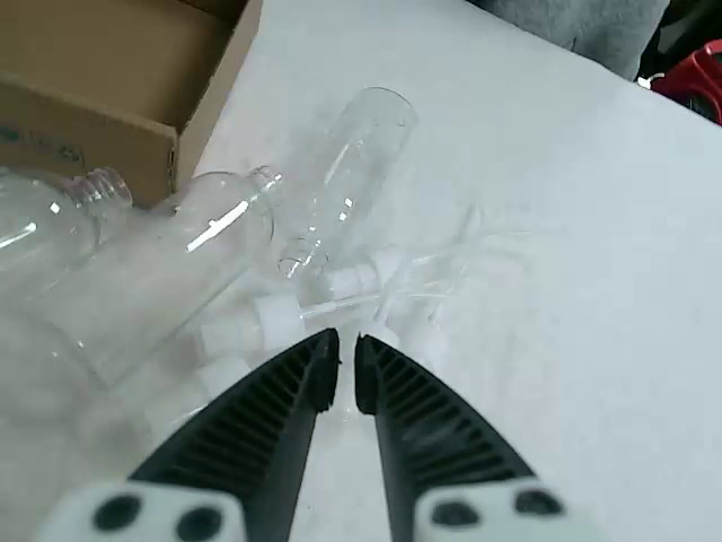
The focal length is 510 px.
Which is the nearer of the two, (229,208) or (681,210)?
(229,208)

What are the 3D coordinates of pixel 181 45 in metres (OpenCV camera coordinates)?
(-0.110, -0.131, 0.298)

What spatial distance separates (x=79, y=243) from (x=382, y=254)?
5.37 inches

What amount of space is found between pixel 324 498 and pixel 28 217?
0.17 meters

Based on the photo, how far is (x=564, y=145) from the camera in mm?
373

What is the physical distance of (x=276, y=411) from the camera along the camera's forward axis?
0.338 feet

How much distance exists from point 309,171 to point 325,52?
0.344ft

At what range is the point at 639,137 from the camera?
1.373 ft

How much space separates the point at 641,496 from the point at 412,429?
0.21 meters

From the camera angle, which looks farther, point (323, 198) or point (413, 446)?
point (323, 198)

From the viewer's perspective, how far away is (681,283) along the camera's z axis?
1.101 feet

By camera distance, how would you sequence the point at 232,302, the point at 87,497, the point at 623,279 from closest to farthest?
the point at 87,497 < the point at 232,302 < the point at 623,279

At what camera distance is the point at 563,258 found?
0.31 m

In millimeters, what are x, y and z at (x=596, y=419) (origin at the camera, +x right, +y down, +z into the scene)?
(117, 76, 263)

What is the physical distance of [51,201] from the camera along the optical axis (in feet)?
0.70

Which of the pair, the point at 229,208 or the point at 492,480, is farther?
the point at 229,208

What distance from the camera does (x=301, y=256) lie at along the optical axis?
0.25 metres

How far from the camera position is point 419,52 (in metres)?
0.37

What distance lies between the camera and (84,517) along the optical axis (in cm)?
7.0

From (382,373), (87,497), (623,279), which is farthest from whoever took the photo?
(623,279)

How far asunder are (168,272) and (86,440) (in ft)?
0.24

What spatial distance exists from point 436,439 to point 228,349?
0.14 m

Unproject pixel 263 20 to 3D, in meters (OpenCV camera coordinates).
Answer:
(-0.069, -0.161, 0.330)
